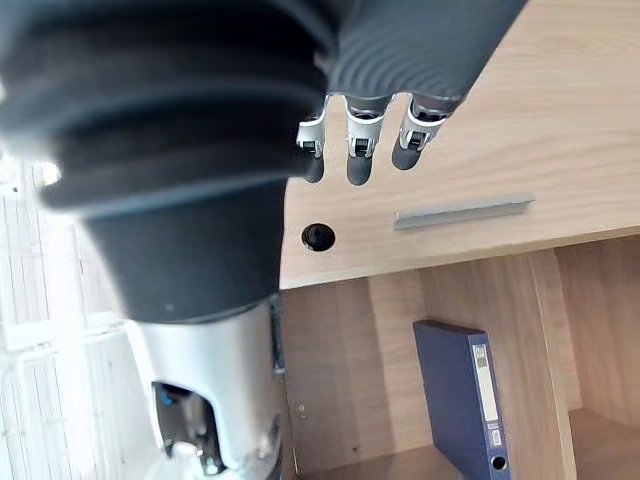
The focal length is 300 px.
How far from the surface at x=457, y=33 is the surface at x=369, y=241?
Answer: Around 12.2 inches.
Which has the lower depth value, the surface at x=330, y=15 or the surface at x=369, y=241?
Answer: The surface at x=330, y=15, by the look of it.
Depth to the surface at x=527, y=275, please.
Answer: Somewhere near 16.0 inches.
